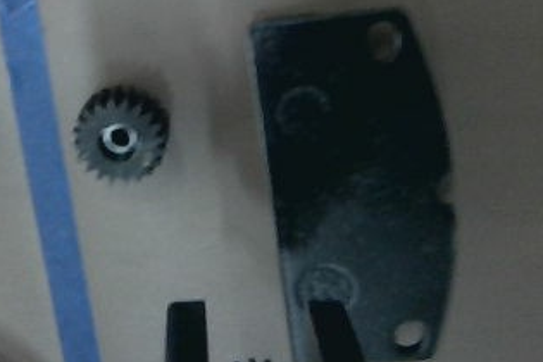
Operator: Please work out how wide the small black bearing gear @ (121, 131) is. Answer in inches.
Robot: Close to 0.8 inches.
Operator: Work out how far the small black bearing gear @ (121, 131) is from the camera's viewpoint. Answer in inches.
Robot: Its depth is about 7.4 inches.
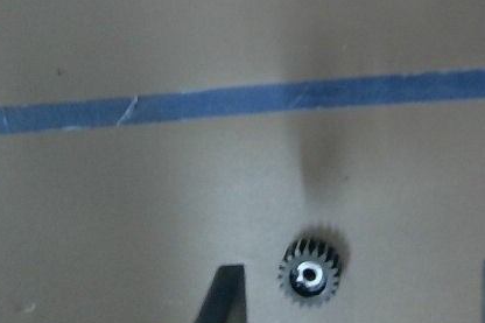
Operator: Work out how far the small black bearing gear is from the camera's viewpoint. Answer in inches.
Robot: Its depth is about 7.6 inches.
